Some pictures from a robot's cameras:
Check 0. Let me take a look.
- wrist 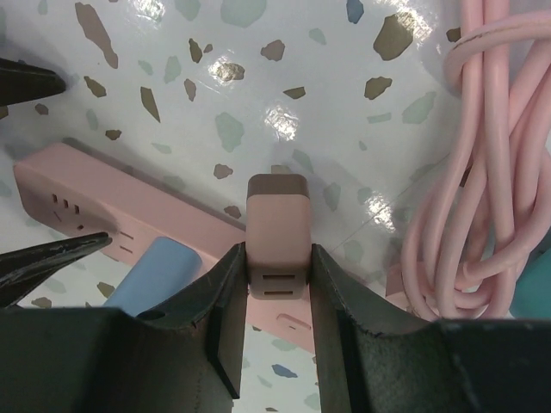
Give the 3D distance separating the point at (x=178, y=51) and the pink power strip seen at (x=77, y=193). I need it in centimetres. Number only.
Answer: 8.5
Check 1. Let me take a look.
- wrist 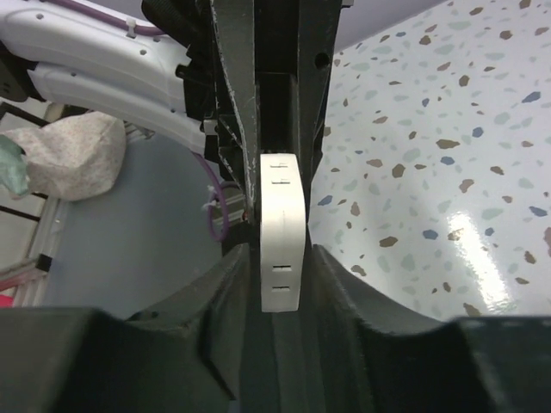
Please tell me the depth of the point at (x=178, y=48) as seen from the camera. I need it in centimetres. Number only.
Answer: 30.5
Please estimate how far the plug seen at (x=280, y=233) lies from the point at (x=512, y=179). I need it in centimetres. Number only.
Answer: 34.8
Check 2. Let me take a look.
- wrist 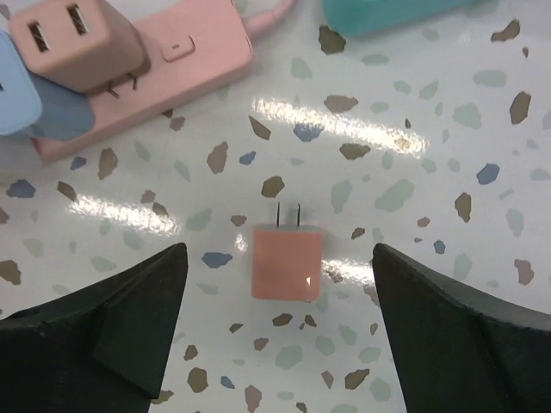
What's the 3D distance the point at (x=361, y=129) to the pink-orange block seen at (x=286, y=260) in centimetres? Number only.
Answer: 9.6
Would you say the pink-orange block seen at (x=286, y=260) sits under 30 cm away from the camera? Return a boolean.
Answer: True
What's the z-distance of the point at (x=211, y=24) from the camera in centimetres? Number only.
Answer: 18.1
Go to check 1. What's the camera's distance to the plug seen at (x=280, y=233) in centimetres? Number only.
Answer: 12.3
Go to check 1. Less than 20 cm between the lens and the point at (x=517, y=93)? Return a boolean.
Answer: False
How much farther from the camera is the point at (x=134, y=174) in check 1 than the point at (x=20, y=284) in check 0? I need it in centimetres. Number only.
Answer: 51.9
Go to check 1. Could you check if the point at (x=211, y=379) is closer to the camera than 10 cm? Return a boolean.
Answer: True
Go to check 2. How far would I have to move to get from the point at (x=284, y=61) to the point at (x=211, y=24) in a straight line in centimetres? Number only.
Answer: 5.0
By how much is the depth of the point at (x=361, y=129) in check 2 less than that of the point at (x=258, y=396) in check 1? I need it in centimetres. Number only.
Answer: 14.1
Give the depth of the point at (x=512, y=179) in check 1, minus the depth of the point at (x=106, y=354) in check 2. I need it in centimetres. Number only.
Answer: 28.0
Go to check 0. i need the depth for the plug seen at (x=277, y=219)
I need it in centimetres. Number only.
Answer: 13.5
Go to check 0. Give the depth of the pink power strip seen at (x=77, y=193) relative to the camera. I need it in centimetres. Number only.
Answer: 16.6
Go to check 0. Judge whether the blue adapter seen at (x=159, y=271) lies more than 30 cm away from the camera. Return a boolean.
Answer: False
